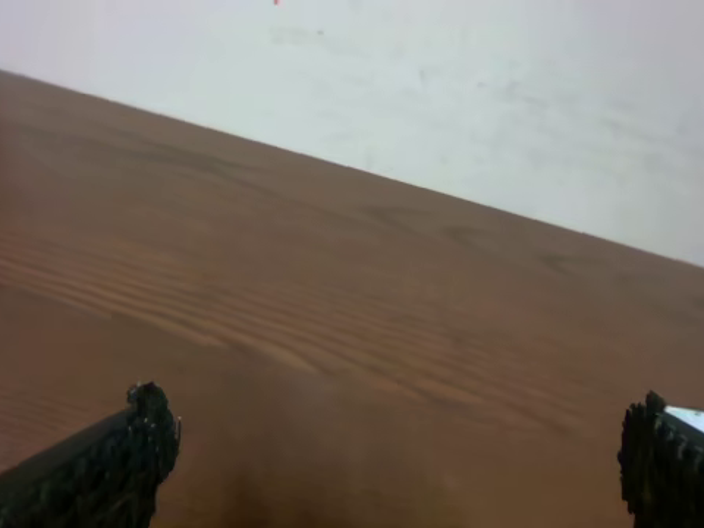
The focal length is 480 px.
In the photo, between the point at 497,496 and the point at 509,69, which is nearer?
the point at 497,496

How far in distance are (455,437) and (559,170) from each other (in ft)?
1.297

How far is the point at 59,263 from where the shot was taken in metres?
0.355

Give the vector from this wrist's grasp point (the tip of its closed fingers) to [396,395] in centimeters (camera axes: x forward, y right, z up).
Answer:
(21.9, 2.2, -5.3)

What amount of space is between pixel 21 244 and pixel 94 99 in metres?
0.322

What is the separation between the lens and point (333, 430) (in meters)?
0.282

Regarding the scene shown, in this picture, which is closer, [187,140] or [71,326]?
[71,326]

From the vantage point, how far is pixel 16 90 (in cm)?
58.6

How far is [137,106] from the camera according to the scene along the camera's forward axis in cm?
61.2

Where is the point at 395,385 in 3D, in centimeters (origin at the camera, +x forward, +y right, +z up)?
(32.0, 3.0, -8.2)

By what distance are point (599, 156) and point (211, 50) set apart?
1.540 ft

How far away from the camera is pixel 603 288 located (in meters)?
0.491

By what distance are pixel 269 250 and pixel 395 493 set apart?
0.771 feet

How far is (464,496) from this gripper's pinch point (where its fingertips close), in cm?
20.0

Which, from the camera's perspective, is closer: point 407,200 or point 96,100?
point 407,200

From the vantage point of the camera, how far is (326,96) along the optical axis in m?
0.563

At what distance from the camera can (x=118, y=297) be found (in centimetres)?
33.8

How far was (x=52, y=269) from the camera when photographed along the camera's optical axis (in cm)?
34.9

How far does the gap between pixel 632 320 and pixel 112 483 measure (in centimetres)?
48.6

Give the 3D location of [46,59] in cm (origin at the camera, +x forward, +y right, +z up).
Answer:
(60.0, -36.1, 24.4)

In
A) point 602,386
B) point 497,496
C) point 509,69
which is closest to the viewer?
point 497,496

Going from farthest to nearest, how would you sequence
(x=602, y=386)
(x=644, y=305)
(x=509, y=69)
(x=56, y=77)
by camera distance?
(x=56, y=77) → (x=509, y=69) → (x=644, y=305) → (x=602, y=386)

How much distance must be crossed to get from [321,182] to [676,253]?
1.543 ft

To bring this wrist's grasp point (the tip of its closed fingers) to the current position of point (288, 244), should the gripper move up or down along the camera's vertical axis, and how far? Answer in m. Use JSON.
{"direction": "up", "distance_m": 0.052}

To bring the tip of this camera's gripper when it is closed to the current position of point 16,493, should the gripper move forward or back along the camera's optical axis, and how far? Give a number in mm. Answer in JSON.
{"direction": "back", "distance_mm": 30}

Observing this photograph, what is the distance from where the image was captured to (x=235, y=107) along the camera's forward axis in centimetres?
59.0

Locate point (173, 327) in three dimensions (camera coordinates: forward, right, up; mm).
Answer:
(325, -116, -42)
